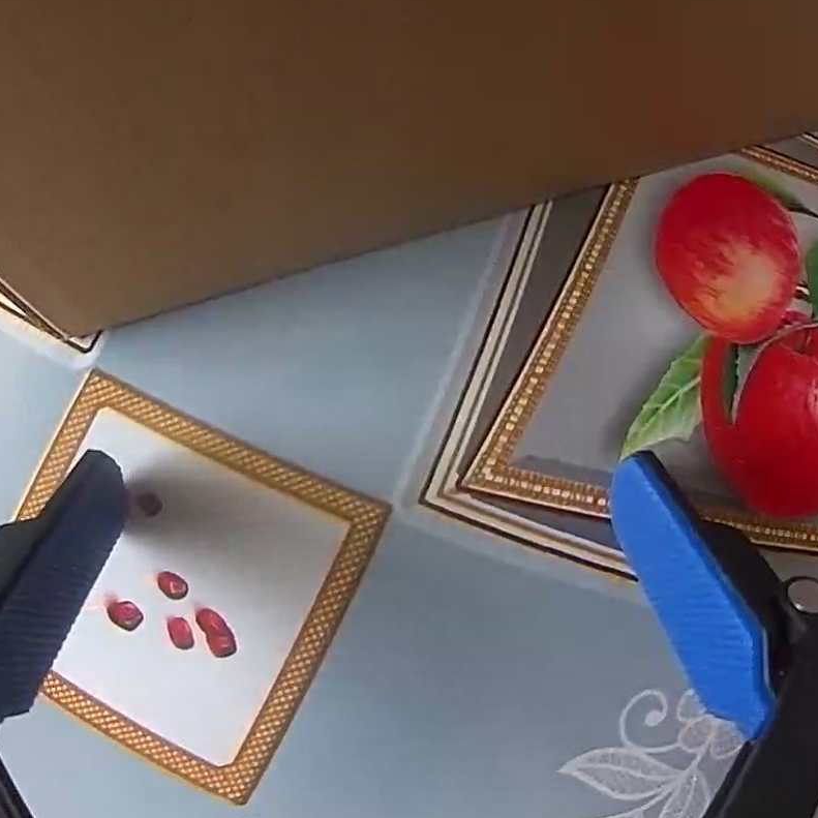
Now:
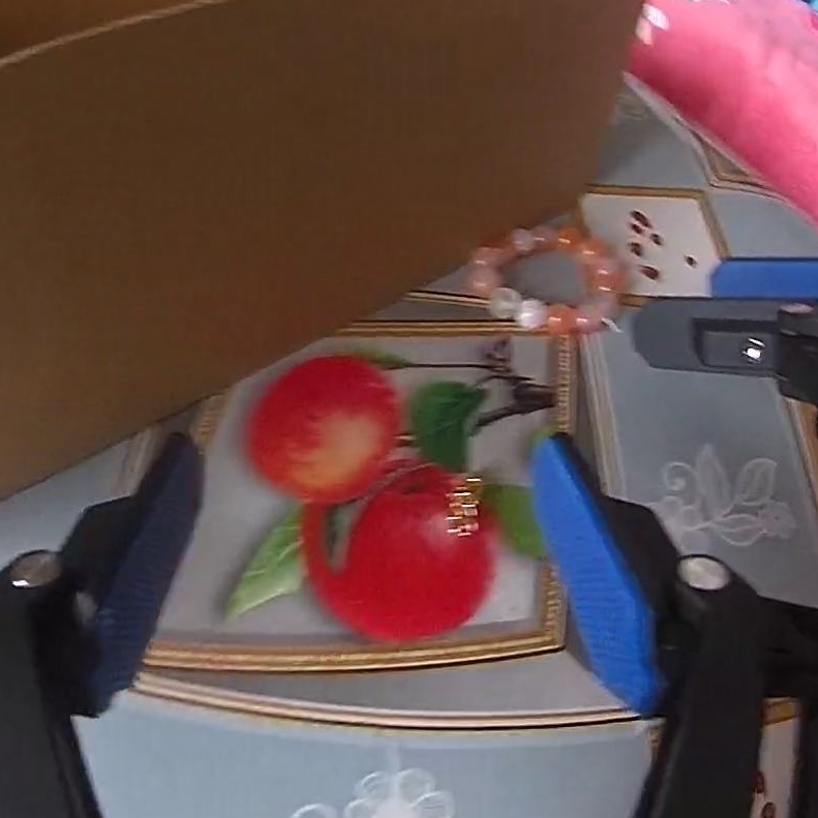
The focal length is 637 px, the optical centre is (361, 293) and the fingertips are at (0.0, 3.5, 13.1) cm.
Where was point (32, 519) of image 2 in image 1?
[375, 291]
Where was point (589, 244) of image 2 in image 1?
out of view
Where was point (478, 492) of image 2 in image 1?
out of view
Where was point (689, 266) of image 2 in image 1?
out of view
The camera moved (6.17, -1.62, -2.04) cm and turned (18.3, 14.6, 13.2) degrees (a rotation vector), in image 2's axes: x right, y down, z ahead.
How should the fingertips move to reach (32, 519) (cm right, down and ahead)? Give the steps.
In image 1: (375, 291)
Lens distortion: too large to triangulate
Depth by eye: about 14.0 cm
Right of the camera: about -8.4 cm
Down from the camera: about 5.8 cm
Offset = (right, down, depth) - fingertips = (-8.4, 5.8, 14.0) - (0.0, 3.5, 13.1) = (-8.4, 2.3, 0.9) cm
Between the fingers? no
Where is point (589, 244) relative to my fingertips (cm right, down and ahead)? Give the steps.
In image 1: out of view, so can't triangulate
Depth by eye: about 21.8 cm
Right of the camera: about 8.2 cm
Down from the camera: about -1.8 cm
Offset = (right, down, depth) - fingertips = (8.2, -1.8, 21.8) - (0.0, 3.5, 13.1) = (8.2, -5.3, 8.7) cm
Between the fingers? no
